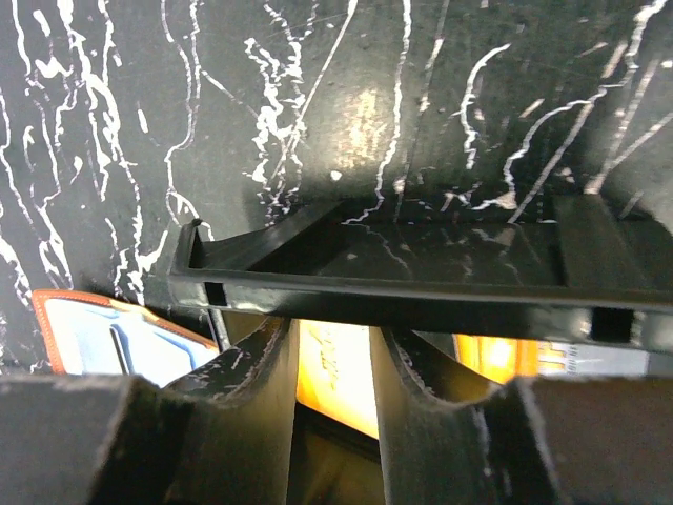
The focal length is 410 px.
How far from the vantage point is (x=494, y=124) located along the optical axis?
13.9cm

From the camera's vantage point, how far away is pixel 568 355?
0.492 ft

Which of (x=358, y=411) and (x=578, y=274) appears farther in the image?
(x=358, y=411)

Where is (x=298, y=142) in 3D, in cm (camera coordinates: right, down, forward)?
(-1.8, -4.7, 16.9)

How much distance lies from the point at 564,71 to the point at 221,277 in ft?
0.391

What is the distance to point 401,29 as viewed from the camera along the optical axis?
139 mm

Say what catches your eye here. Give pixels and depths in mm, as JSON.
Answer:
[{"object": "box", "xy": [421, 300], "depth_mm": 87}, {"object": "orange card", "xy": [337, 390], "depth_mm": 185}]

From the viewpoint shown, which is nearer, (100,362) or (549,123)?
(549,123)

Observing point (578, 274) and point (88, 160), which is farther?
point (88, 160)

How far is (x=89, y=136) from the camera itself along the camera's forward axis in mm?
214

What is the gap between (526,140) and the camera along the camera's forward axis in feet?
0.449

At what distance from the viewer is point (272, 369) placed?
0.282ft

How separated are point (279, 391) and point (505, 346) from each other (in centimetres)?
9.9

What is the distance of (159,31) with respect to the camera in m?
0.175

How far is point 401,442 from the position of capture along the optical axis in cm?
7.5

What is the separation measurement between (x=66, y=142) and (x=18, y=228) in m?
0.093

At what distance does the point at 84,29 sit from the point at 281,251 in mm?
159

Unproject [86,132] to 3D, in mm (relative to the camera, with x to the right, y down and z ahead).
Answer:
(-133, -66, 214)
